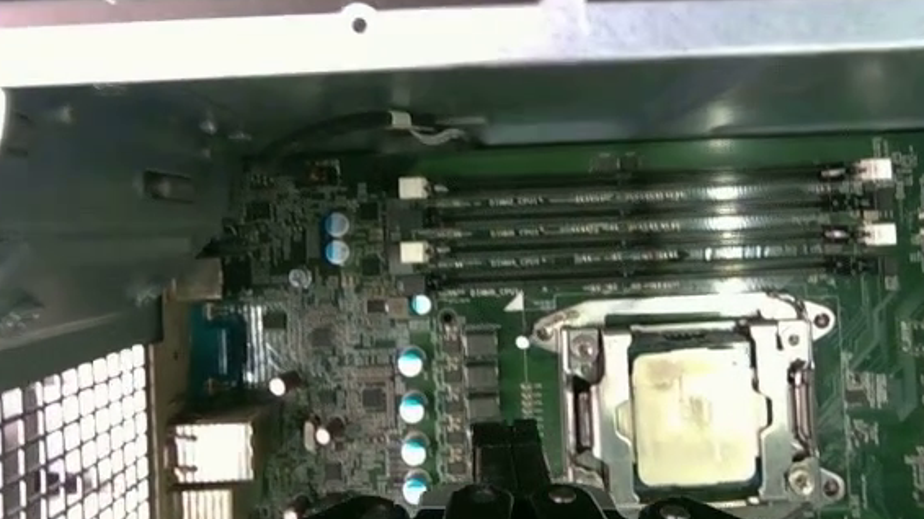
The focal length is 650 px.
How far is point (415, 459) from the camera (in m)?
0.209
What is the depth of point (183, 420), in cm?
19.1
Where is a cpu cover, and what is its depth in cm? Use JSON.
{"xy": [668, 325], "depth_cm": 21.4}
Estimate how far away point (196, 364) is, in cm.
20.7
